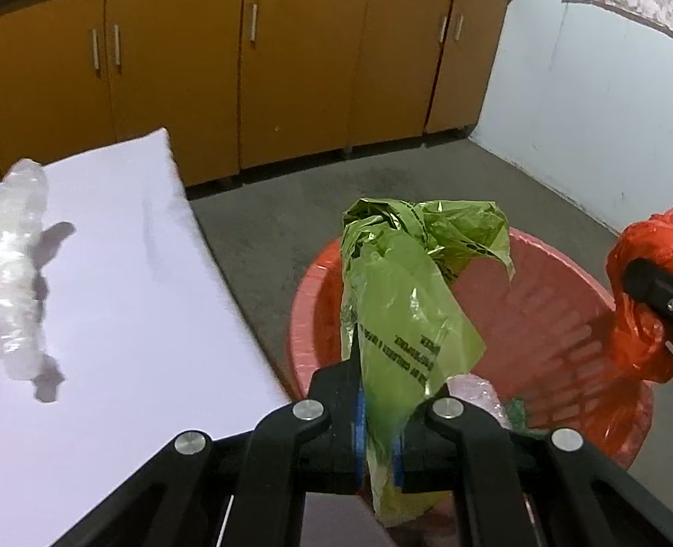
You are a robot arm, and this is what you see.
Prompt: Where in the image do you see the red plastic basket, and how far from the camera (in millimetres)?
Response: (542,307), 337 mm

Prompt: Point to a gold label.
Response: gold label not visible

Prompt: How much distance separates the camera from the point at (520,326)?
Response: 360 mm

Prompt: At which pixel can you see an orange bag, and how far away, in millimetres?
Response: (662,258), 122 mm

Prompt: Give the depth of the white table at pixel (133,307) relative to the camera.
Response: 235 mm

